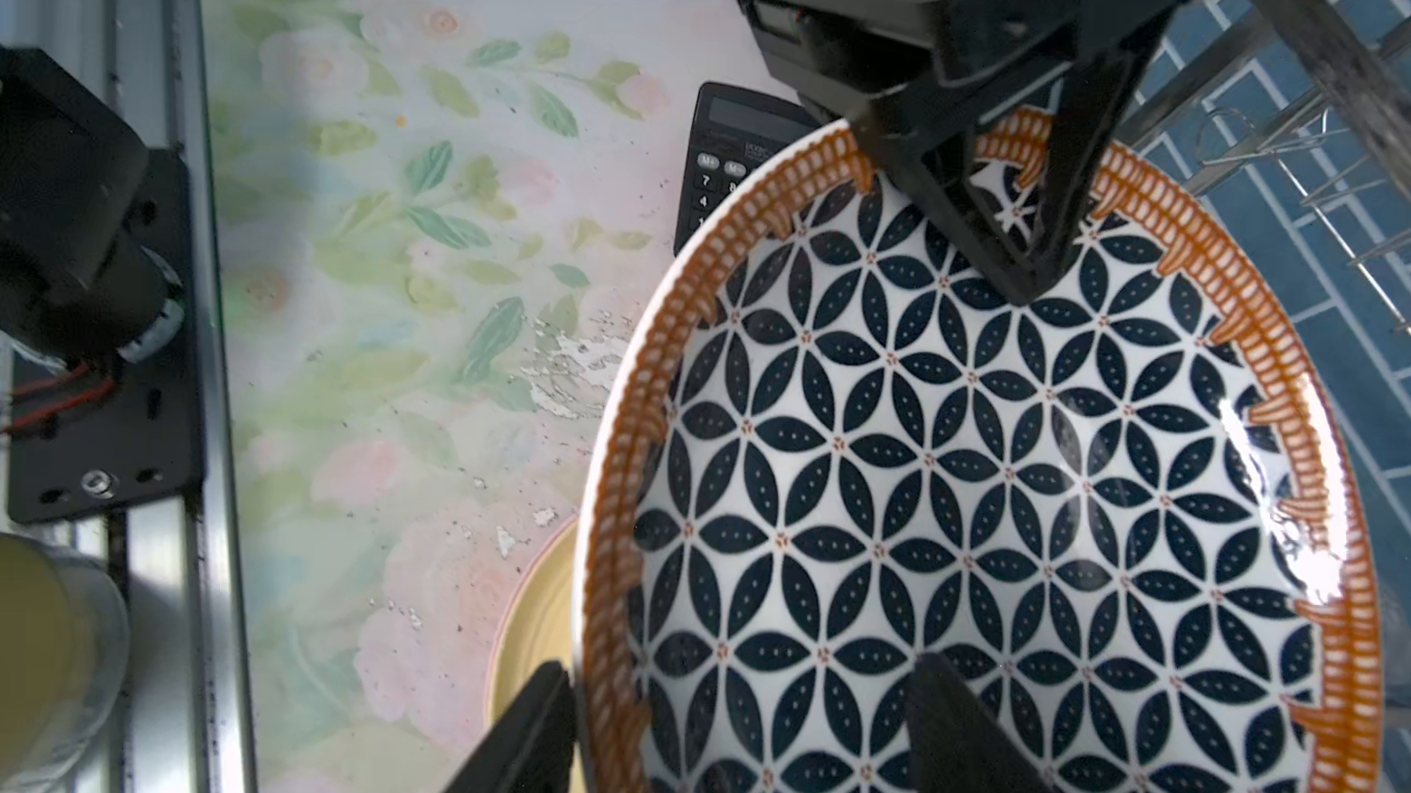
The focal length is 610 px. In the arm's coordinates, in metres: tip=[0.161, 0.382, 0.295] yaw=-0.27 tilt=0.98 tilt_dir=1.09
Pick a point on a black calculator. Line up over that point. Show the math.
Black calculator: at (747, 125)
Going straight down, the gripper lands at: (683, 689)
Gap right in the picture ≈ 0.091 m
Gap up in the picture ≈ 0.369 m
Picture right, in the arm's axes = (cos(yaw), sin(yaw)) = (cos(-0.27), sin(-0.27)) = (0.964, -0.267)
Picture up, in the arm's axes = (-sin(yaw), cos(yaw)) = (0.267, 0.964)
Move = gap right * picture right + gap up * picture up = 0.091 * (0.964, -0.267) + 0.369 * (0.267, 0.964) = (0.186, 0.331) m
Goal = tip + move = (0.161, 0.382) + (0.186, 0.331) = (0.347, 0.713) m
Length of the move = sqrt(0.186^2 + 0.331^2) = 0.380 m
Lined up before the move (within 0.02 m)? 0.380 >= 0.02, so no
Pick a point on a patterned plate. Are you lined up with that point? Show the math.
Patterned plate: at (897, 467)
Going straight down, the gripper lands at: (683, 689)
Gap right in the picture ≈ 0.053 m
Gap up in the picture ≈ 0.045 m
Picture right, in the arm's axes = (cos(yaw), sin(yaw)) = (cos(-0.27), sin(-0.27)) = (0.964, -0.267)
Picture up, in the arm's axes = (-sin(yaw), cos(yaw)) = (0.267, 0.964)
Move = gap right * picture right + gap up * picture up = 0.053 * (0.964, -0.267) + 0.045 * (0.267, 0.964) = (0.063, 0.029) m
Goal = tip + move = (0.161, 0.382) + (0.063, 0.029) = (0.224, 0.411) m
Length of the move = sqrt(0.063^2 + 0.029^2) = 0.069 m
Lined up (within 0.02 m)? 0.069 >= 0.02, so no
